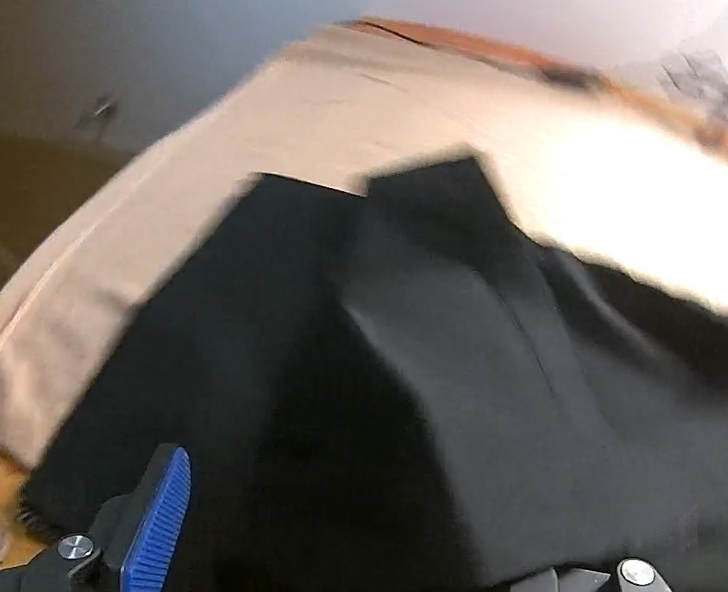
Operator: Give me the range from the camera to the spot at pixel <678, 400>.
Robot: 6.9 inches
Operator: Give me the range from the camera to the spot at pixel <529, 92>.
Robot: 16.0 inches
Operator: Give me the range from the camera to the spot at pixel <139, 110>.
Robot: 30.4 inches
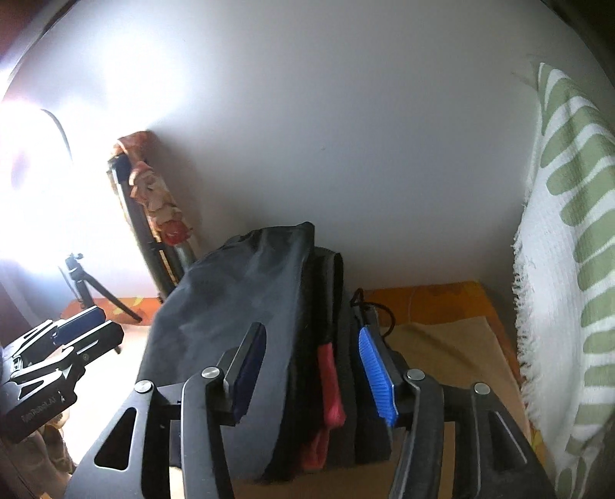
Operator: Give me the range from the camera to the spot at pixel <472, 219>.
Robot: 11.6 inches
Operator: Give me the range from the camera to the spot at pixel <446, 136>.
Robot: 9.2 inches
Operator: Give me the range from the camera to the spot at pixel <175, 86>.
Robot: 8.1 inches
